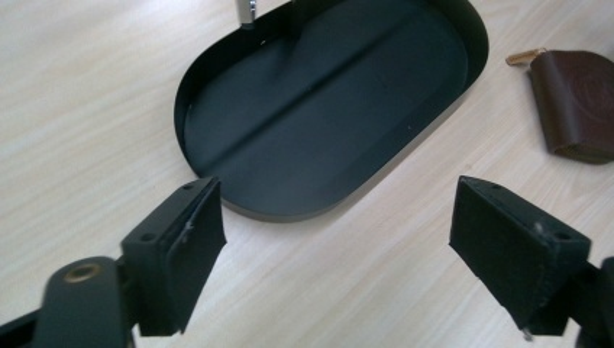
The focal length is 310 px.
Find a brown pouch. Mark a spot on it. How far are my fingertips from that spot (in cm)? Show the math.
Where the fingertips would meet: pixel (335, 192), depth ≈ 11.2 cm
Brown pouch: pixel (575, 102), depth ≈ 27.0 cm
Forward = object depth − fingertip depth = 27.0 − 11.2 = 15.8 cm
Right of the fingertips ≈ 22.4 cm
Down from the fingertips ≈ -6.9 cm
Total distance = √(forward² + right² + down²) = √(15.8² + 22.4² + (-6.9)²) = 28.3 cm
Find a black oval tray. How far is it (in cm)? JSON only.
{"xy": [219, 94], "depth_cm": 25.3}
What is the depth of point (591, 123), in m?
0.266
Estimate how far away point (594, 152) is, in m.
0.267
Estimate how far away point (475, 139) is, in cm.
27.7
